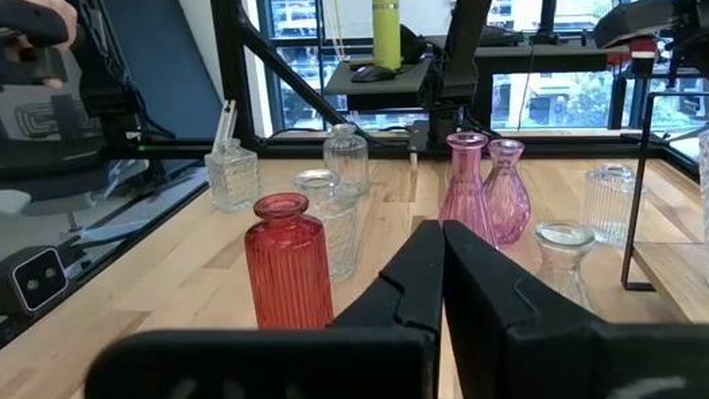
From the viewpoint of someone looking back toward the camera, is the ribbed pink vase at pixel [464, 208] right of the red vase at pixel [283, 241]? no
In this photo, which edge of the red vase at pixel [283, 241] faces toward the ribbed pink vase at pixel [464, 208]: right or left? right
